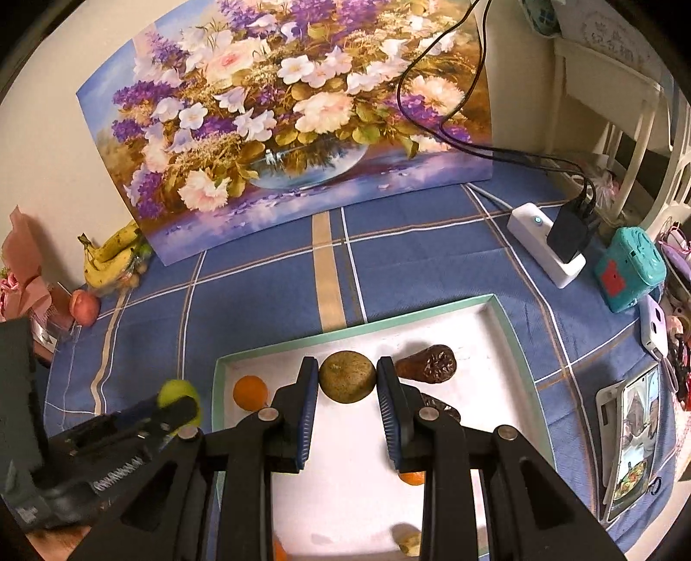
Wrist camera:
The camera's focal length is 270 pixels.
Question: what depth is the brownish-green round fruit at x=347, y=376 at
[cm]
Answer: 11.1 cm

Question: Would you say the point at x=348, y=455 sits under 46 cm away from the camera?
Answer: yes

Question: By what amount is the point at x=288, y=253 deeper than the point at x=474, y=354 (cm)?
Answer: 11.5 cm

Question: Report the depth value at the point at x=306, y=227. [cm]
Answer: 36.4 cm

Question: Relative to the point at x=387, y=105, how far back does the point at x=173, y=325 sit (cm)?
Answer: 5.1 cm

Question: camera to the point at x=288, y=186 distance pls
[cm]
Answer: 33.9 cm

